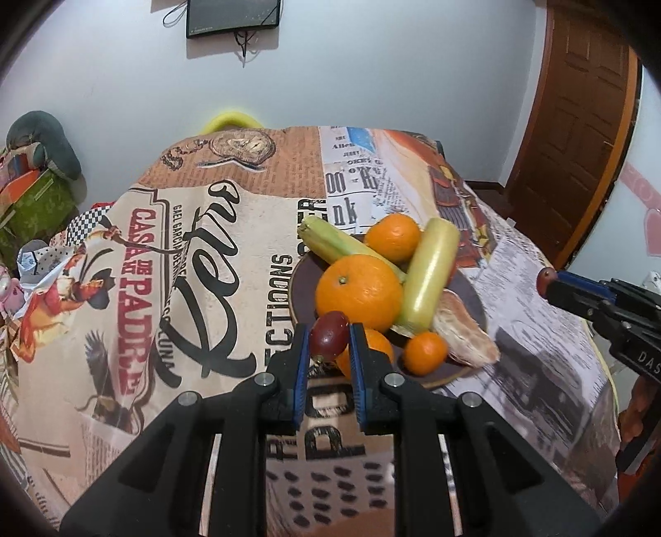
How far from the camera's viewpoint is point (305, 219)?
0.813 ft

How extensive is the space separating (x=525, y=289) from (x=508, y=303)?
0.05 metres

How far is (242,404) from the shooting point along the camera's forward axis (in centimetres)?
6.5

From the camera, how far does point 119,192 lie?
966 millimetres

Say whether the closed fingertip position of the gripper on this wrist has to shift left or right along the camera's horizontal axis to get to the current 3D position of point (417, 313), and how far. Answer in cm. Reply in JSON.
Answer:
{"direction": "right", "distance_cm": 6.9}

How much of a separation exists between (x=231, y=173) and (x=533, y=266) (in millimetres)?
482

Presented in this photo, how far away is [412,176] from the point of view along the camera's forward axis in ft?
1.33

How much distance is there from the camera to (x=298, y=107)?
1.05 m

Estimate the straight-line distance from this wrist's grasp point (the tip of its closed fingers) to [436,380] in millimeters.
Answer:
95

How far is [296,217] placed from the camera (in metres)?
0.33

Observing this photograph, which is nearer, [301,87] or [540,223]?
[301,87]

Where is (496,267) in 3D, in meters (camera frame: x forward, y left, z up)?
(0.292, -0.223, -0.002)

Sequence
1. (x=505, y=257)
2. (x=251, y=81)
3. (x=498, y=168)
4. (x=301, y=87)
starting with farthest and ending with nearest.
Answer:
1. (x=498, y=168)
2. (x=301, y=87)
3. (x=251, y=81)
4. (x=505, y=257)

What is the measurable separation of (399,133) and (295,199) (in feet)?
1.11

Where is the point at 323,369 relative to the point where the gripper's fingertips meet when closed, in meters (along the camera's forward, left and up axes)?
(0.058, 0.006, -0.046)

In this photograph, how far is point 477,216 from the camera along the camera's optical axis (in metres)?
0.37

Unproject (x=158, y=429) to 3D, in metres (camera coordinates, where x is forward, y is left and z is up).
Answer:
(0.048, 0.050, -0.047)

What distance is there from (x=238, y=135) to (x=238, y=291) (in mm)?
364

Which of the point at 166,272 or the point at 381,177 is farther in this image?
the point at 381,177

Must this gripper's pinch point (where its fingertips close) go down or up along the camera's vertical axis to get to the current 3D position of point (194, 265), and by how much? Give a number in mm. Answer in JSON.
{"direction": "up", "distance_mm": 35}

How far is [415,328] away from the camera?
18.8 centimetres

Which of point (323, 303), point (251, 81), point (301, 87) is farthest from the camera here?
point (301, 87)

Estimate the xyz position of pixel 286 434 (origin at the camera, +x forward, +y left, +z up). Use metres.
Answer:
(0.065, 0.014, -0.052)

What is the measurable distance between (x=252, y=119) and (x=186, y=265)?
3.547ft

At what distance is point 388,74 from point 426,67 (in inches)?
9.97

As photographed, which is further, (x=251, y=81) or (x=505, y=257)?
(x=251, y=81)

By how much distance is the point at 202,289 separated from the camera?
22.2cm
